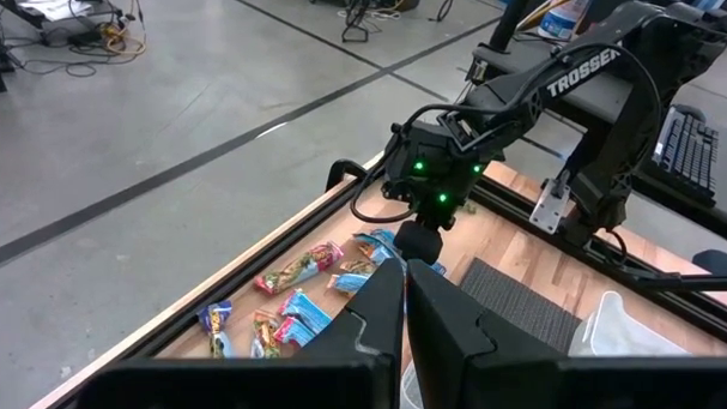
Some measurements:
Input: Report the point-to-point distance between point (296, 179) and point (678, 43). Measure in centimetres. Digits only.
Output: 171.2
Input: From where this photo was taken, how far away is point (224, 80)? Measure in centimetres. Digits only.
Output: 260.1
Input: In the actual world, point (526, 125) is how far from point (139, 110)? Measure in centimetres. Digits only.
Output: 230.0
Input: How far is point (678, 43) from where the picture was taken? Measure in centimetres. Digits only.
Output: 44.0
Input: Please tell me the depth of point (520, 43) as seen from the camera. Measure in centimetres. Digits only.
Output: 111.5
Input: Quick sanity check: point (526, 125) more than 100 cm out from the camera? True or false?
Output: false
